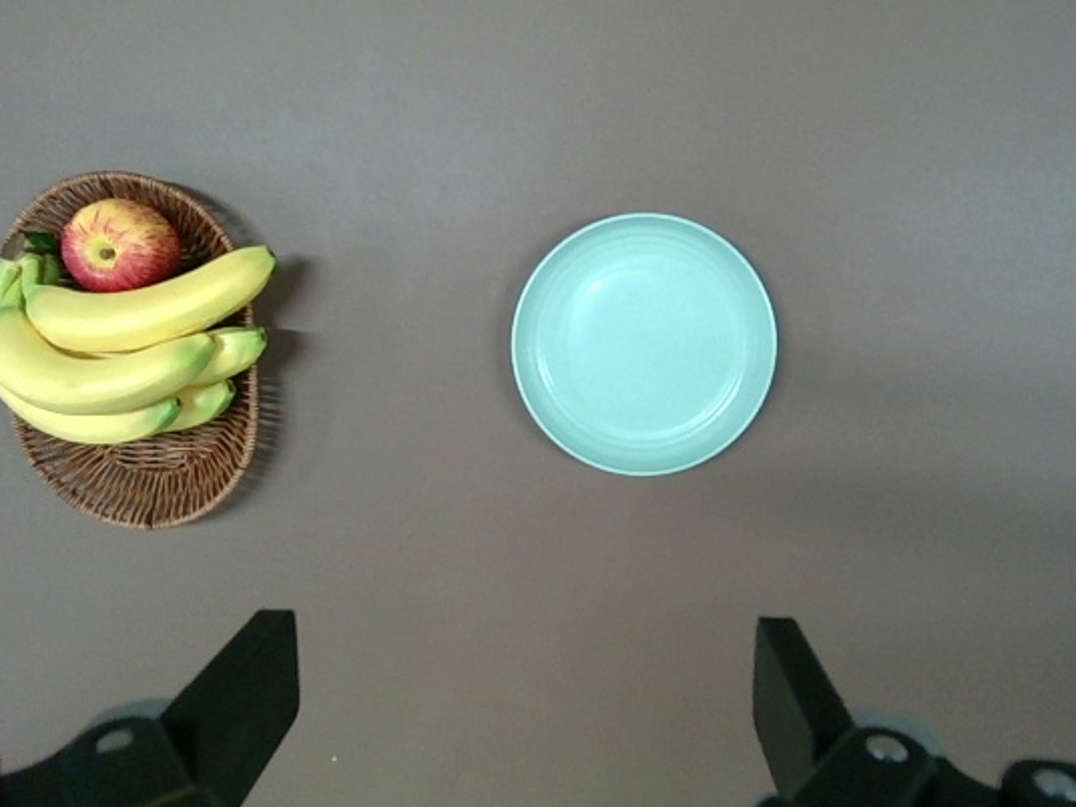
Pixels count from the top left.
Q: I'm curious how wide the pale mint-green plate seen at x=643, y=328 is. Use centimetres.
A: around 20 centimeters
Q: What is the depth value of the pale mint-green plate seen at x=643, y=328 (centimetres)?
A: around 61 centimeters
